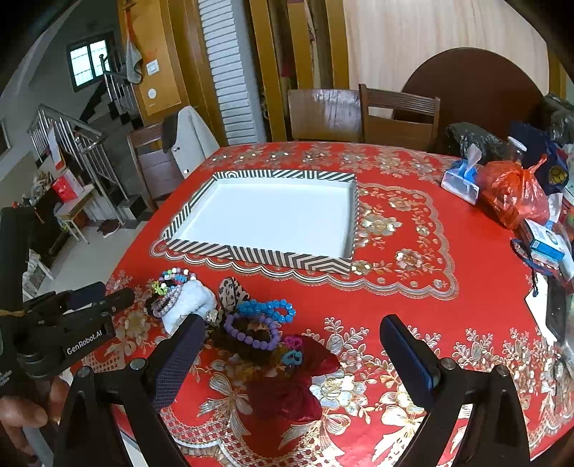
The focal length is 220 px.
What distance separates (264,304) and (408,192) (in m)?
0.390

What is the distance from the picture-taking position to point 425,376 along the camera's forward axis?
62mm

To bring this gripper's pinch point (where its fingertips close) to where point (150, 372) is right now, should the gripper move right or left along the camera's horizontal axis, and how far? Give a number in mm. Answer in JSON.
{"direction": "left", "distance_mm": 55}

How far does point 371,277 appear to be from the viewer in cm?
30.2

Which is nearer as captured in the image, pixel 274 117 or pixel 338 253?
pixel 338 253

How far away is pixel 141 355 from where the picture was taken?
0.817 ft

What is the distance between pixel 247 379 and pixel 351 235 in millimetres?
253

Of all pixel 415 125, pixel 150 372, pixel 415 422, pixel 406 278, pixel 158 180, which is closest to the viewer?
pixel 150 372

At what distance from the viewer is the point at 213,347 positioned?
0.257m

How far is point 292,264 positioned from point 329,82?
1.080m

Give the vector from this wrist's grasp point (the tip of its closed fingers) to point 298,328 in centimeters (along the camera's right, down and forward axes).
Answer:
(1.0, 5.5, 13.7)

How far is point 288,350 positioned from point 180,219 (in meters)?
0.324

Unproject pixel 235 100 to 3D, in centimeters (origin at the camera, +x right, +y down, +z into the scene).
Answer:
(-29.2, -82.9, 95.5)

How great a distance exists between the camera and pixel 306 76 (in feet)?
2.641

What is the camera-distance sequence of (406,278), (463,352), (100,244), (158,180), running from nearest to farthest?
(463,352), (406,278), (158,180), (100,244)

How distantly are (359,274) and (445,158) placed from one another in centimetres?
58.8

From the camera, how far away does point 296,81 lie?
84.6 cm

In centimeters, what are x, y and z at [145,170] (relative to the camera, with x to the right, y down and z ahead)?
(-75.0, -44.1, 91.5)

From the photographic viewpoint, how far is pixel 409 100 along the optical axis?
0.692 metres

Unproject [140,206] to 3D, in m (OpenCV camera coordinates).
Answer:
(-1.570, -0.517, 1.911)

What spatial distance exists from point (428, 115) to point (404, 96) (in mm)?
149

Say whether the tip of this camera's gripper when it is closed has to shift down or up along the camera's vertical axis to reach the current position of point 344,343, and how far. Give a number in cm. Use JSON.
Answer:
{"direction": "down", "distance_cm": 7.0}

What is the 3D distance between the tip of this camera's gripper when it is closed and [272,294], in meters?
0.176

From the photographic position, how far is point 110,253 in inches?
63.06

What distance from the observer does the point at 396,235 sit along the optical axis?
0.349 m

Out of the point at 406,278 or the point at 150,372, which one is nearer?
the point at 150,372

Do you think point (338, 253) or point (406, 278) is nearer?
point (406, 278)
